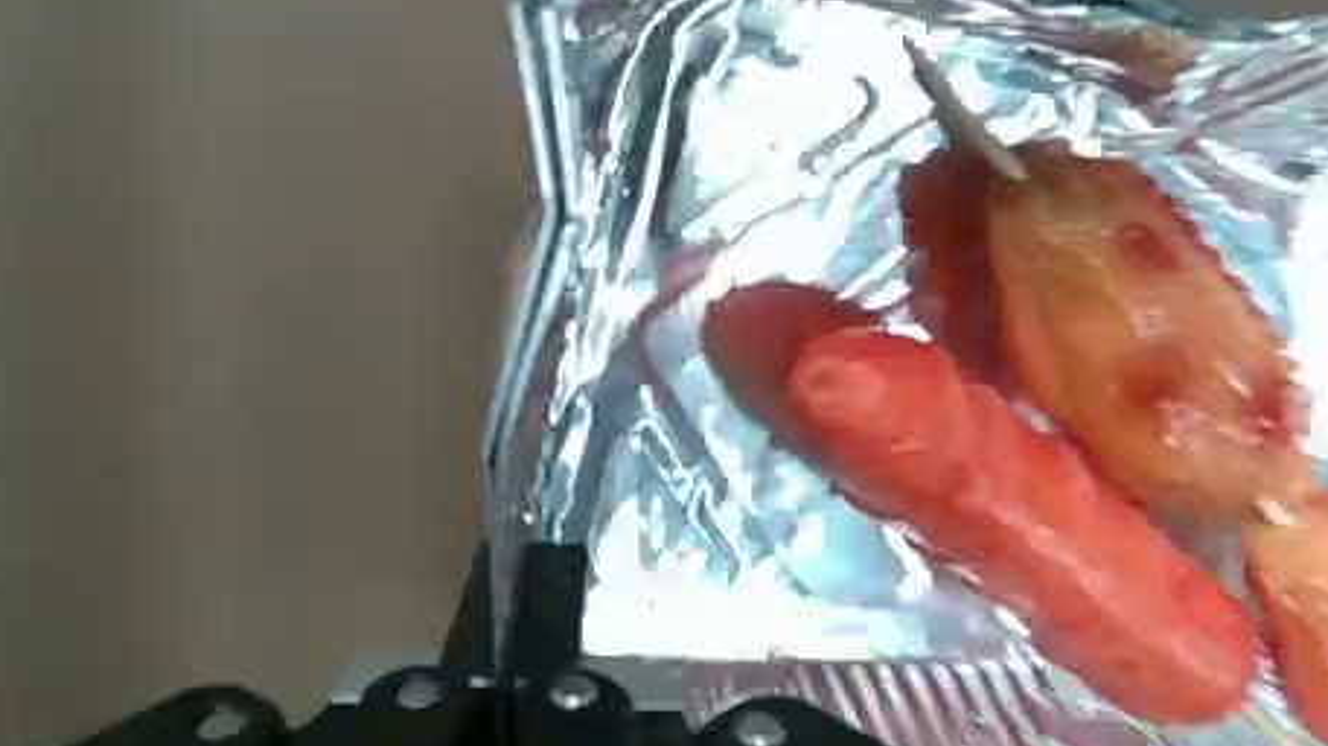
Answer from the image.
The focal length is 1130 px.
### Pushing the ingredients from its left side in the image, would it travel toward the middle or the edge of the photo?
The edge

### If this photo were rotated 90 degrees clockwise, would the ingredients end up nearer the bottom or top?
Bottom

